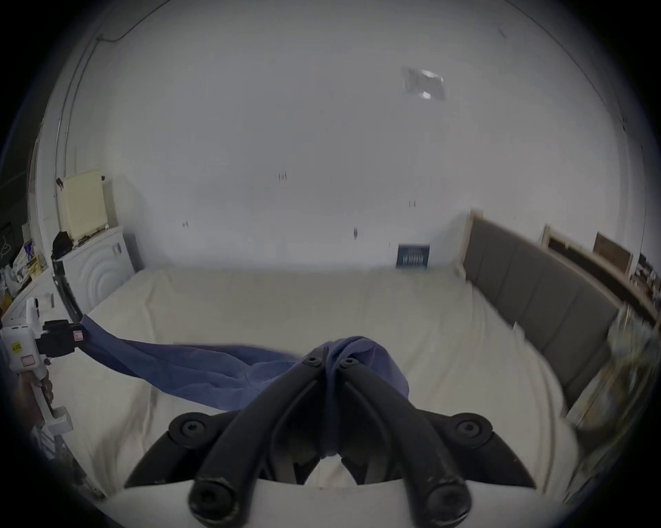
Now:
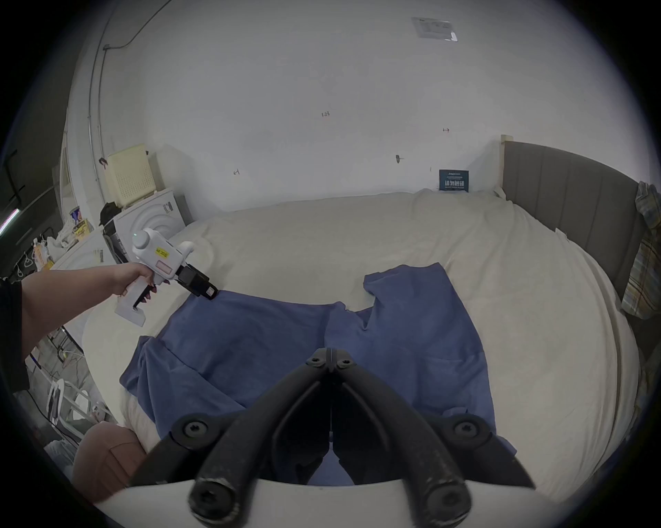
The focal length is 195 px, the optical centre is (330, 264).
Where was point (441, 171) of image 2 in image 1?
[400, 247]
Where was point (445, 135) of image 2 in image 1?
[410, 209]
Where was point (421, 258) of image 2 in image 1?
hidden
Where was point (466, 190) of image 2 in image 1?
[424, 266]
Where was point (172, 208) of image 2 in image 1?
[121, 250]
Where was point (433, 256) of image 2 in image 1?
hidden
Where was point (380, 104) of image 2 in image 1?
[344, 171]
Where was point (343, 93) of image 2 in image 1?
[304, 153]
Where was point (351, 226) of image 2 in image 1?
[295, 334]
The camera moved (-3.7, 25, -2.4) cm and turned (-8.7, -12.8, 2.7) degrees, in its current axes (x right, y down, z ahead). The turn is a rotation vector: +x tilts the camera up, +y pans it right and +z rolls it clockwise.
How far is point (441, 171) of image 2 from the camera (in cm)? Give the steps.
Match in image 1: (400, 247)
Lens distortion: too large to triangulate
Depth ≈ 85.5 cm
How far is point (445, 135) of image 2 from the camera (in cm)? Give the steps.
Match in image 1: (410, 209)
Lens distortion: too large to triangulate
Depth ≈ 74.3 cm
